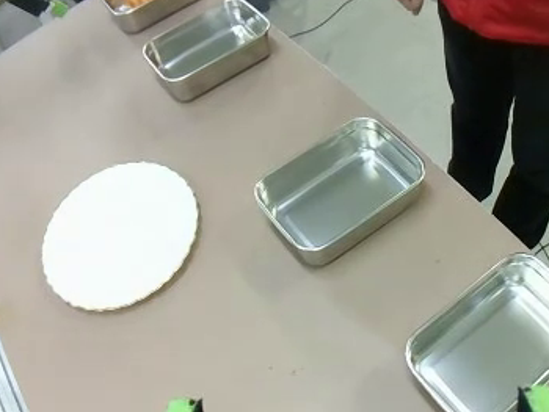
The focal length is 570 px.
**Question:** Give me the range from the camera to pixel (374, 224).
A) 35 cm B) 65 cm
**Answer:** B

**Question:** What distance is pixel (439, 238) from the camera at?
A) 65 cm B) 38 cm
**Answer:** A

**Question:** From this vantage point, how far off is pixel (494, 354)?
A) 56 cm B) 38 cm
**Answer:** A

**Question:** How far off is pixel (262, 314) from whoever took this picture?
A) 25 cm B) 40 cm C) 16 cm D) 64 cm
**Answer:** D

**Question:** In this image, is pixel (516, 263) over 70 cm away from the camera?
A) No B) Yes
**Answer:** A

